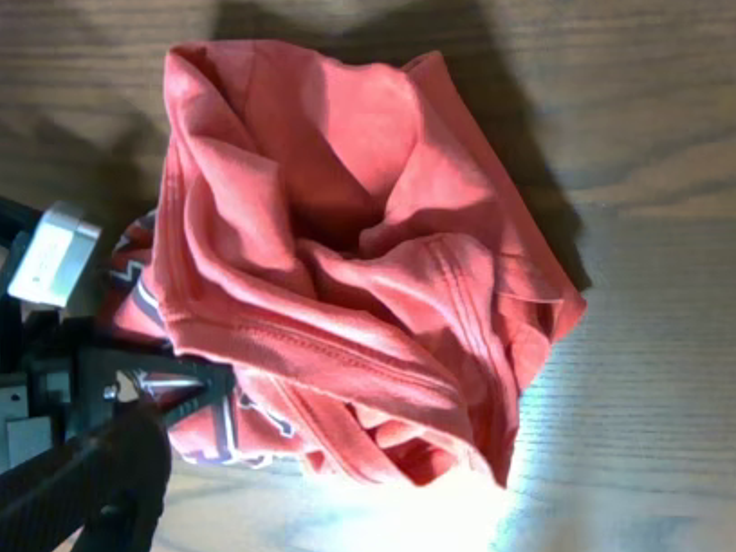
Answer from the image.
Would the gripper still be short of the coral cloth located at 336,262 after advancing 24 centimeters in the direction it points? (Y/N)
N
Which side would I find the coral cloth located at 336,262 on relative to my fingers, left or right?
The coral cloth located at 336,262? left.
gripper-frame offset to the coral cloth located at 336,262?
Go 5.1 centimeters left, 4.5 centimeters down and 15.2 centimeters forward.
